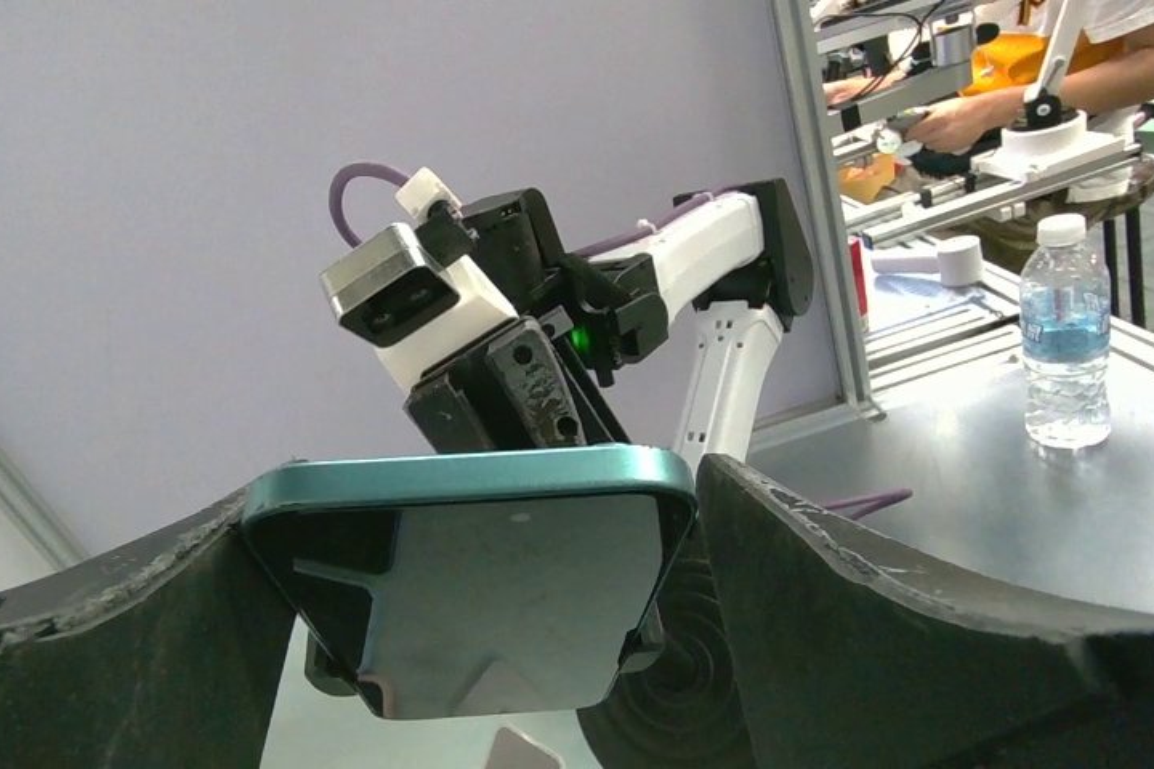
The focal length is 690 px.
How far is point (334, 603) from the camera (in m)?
0.12
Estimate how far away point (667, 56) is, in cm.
67.3
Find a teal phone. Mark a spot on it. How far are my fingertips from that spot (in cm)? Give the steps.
Where the fingertips would meet: at (500, 468), depth ≈ 14.9 cm
Teal phone: at (465, 567), depth ≈ 11.2 cm
Forward = object depth - fingertip depth = 11.2 - 14.9 = -3.7 cm
Right of the fingertips ≈ -0.5 cm
Down from the fingertips ≈ 1.2 cm
Straight-line distance = √(forward² + right² + down²) = √((-3.7)² + (-0.5)² + 1.2²) = 3.9 cm
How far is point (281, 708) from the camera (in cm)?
72.8
